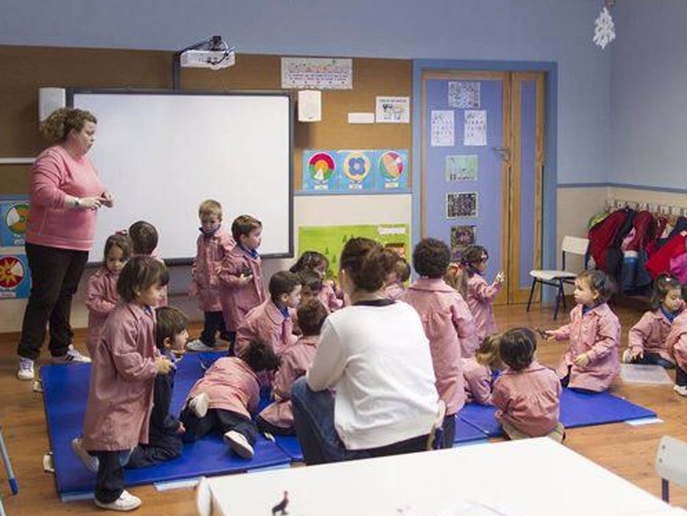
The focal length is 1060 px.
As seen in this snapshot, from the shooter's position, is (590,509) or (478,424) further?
(478,424)

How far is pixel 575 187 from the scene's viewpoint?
9.15m

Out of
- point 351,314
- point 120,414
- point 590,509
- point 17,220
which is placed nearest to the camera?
point 590,509

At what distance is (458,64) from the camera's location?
862 cm

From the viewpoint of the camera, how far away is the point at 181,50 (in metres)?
7.80

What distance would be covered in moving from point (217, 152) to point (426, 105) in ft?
5.94

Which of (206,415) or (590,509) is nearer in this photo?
(590,509)

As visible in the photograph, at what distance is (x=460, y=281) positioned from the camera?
634cm

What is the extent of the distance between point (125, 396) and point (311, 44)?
461 centimetres

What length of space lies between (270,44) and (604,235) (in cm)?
311

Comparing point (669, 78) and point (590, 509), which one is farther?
point (669, 78)

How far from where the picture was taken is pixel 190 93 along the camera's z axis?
7.75m

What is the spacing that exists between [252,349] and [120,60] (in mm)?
3226

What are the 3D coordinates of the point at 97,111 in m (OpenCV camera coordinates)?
(-1.72, -1.02, 7.52)

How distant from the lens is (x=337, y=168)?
8.33 metres

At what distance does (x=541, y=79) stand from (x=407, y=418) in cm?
625

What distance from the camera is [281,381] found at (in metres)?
5.08

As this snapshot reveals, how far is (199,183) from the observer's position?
25.8ft

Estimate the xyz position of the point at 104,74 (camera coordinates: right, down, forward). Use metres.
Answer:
(-1.70, -1.31, 7.65)

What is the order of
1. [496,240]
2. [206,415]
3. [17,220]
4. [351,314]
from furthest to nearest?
[496,240], [17,220], [206,415], [351,314]

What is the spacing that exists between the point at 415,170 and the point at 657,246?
2.01 metres

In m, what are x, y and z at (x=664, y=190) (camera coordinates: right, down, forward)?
(2.58, -0.55, 8.47)

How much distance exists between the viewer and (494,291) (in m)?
6.38
